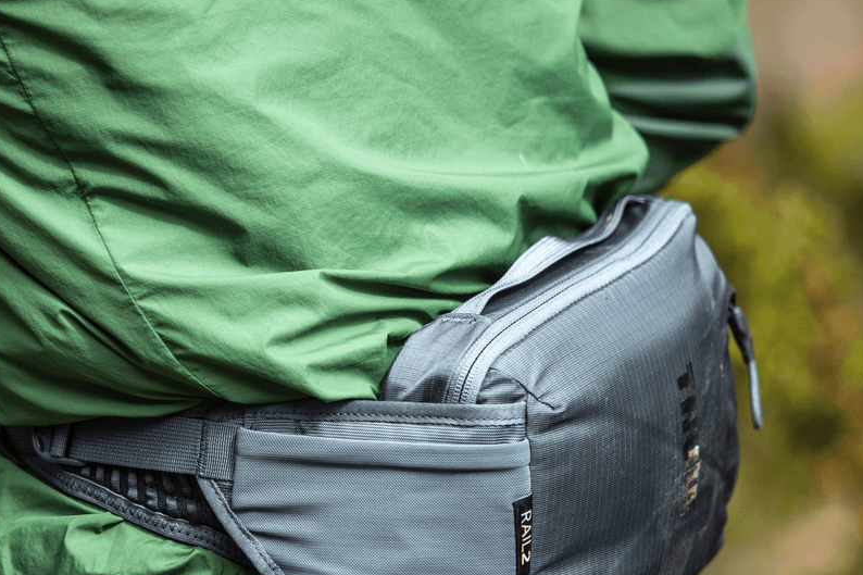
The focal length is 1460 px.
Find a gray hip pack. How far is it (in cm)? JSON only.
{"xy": [467, 463], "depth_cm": 73.4}
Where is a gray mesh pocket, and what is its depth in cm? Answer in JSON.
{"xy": [388, 539], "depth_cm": 74.4}
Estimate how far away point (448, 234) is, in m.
0.78
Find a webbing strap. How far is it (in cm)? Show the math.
Location: (144, 444)
Opposite edges: (15, 428), (233, 448)
Apparent size = √((233 - 15)² + (448 - 428)²) = 219 px
True size ≈ 11.6 cm
Distance from the camera = focal length × true size / apparent size = 1460 × 11.6 / 219 = 77.3 cm
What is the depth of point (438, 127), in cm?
78.3
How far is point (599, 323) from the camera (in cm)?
77.7
